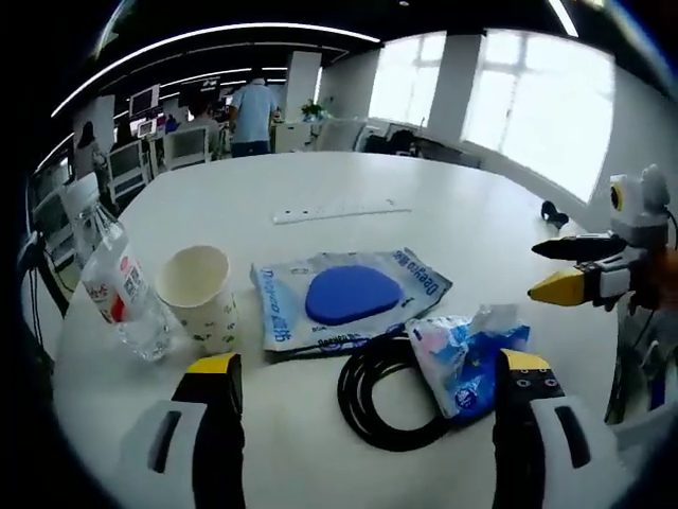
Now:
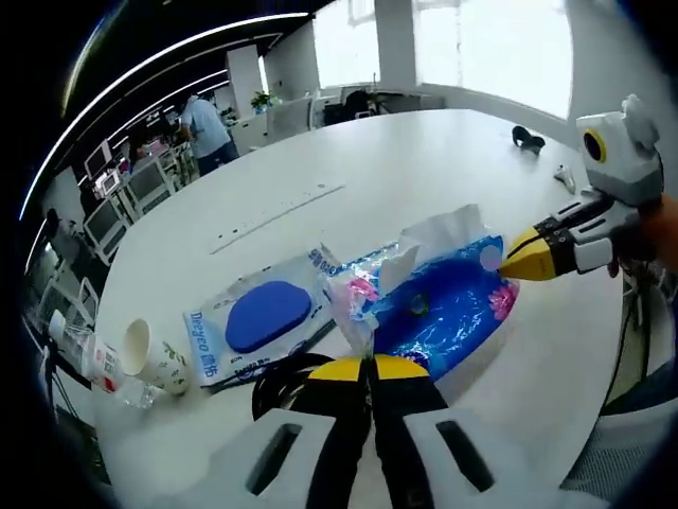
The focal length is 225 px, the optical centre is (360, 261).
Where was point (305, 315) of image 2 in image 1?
[395, 303]
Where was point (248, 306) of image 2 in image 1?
[335, 281]
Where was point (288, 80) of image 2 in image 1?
[340, 98]
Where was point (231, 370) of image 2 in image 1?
[312, 339]
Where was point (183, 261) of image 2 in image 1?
[238, 220]
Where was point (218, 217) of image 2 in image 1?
[281, 195]
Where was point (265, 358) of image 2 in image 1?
[355, 334]
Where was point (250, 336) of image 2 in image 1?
[338, 309]
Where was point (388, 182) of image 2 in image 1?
[447, 219]
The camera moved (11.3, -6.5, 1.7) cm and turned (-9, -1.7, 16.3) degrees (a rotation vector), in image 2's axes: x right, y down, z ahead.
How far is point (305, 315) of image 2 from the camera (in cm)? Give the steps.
Same point in image 1: (395, 303)
Lens distortion: small
Without the rotation = (395, 303) rotated by (9, 1.7, -16.3) degrees = (407, 255)
Shift in x = 407 − 305 = 102 px
Pixels from centre = 407 − 360 = 47 px
Depth = (focal length × move right − pixels from centre × move ahead) / shift = (225 × 11.3 − 47 × 1.7) / 102 = (2542.5 − 79.9) / 102 = 2462.6 / 102 = 24.1 cm
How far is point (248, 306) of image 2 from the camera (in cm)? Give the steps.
Same point in image 1: (335, 281)
Lens distortion: too large to triangulate
Depth ≈ 23.8 cm
